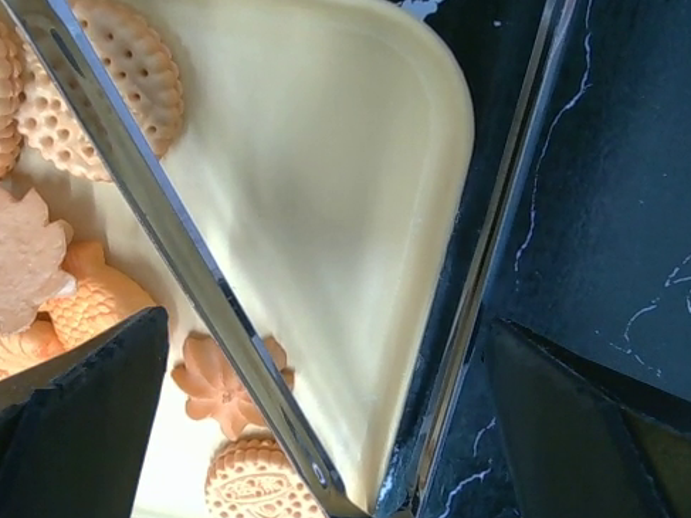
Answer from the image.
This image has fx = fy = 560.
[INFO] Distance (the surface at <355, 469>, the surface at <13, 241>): 139 millimetres
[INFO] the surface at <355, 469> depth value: 207 millimetres
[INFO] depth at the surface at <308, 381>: 192 millimetres
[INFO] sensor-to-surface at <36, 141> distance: 149 millimetres
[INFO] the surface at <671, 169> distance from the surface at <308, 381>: 128 millimetres
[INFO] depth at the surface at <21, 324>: 155 millimetres
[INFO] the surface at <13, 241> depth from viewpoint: 155 millimetres
